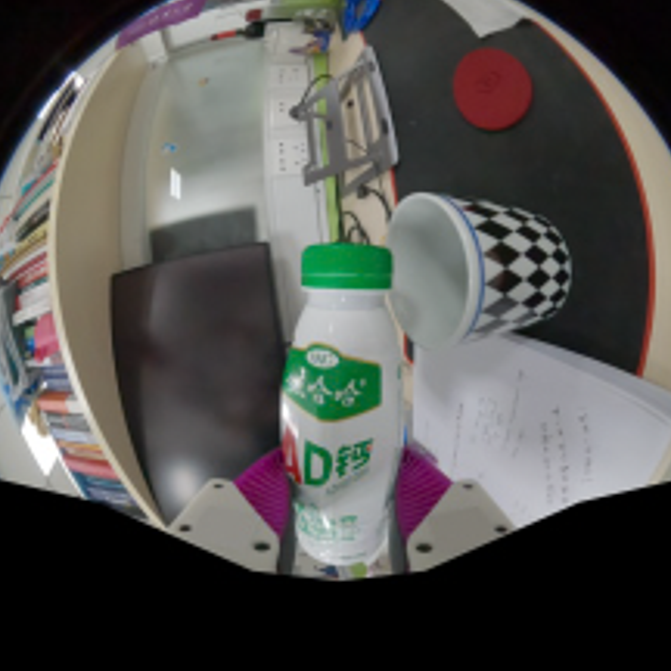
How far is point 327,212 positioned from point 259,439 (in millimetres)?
442

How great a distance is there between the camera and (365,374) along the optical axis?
9.2cm

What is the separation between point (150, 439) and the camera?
14.54 inches

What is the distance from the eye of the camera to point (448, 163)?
0.627 feet

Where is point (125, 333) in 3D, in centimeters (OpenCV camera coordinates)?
(-37.0, -0.2, 37.0)

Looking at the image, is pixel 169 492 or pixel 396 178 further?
pixel 169 492

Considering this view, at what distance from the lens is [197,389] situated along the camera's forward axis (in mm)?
402

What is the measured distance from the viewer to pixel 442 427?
0.893 ft

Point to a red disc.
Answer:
[489,88]

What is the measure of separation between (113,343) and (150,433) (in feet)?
0.571

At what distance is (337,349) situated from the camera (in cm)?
9.1

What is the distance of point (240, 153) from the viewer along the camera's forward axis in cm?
43.2

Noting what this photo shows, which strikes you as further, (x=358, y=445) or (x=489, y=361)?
(x=489, y=361)

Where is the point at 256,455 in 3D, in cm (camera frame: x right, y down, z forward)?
(-13.6, 20.4, 41.9)

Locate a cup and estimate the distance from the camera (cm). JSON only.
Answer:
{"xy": [489, 256], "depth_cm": 9.1}

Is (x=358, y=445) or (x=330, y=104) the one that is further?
(x=330, y=104)

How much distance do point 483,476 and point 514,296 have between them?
0.197m

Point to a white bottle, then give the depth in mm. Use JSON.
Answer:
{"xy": [343, 408], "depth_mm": 91}

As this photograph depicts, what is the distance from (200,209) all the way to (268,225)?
147 millimetres

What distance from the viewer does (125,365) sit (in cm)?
36.7
